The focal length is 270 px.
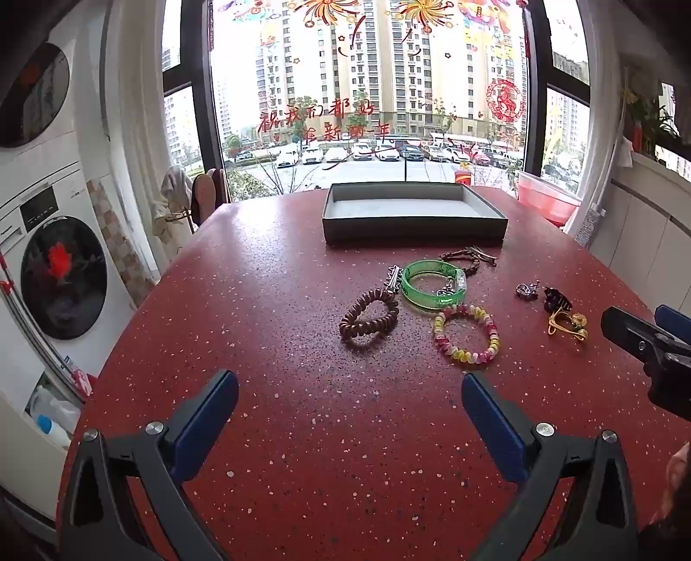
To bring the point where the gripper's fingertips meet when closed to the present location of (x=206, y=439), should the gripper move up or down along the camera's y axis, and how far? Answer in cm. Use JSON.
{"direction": "down", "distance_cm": 1.7}

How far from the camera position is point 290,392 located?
0.633 feet

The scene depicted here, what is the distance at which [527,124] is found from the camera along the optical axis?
1008 mm

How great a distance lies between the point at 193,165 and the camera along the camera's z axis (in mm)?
1129

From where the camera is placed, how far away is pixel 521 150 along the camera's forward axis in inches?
44.05

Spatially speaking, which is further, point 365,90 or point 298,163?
point 298,163

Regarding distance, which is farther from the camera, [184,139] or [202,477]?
[184,139]

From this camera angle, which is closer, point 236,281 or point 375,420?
point 375,420

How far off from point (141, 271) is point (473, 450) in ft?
5.26

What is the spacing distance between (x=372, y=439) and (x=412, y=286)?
0.18m

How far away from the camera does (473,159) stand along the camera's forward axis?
1.19m

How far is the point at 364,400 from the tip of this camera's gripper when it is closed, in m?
0.07

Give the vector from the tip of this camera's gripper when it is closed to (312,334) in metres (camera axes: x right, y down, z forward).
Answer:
(-0.032, 0.001, 0.112)

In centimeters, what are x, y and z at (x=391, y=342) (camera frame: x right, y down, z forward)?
(3.8, 4.1, 22.9)

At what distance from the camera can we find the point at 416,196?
1.744 feet

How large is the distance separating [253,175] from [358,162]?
554mm

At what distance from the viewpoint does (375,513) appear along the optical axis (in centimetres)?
11.8

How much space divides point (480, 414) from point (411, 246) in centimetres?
30.4

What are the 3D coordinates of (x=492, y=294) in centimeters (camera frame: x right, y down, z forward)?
(16.5, -0.1, 27.2)

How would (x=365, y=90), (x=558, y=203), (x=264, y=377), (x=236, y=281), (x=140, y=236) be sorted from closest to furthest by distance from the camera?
(x=264, y=377) → (x=236, y=281) → (x=558, y=203) → (x=365, y=90) → (x=140, y=236)

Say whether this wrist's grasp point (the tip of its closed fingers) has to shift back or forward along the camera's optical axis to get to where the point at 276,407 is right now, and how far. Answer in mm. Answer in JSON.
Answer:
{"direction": "forward", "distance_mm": 52}

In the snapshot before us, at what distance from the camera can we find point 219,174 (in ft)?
3.27

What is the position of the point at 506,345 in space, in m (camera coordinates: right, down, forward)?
(0.147, 0.046, 0.213)

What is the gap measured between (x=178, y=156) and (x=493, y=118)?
1.66 metres

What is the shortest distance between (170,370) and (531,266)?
0.46 meters

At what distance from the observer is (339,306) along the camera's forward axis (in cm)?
27.2

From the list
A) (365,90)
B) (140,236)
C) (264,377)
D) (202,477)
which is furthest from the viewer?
(140,236)
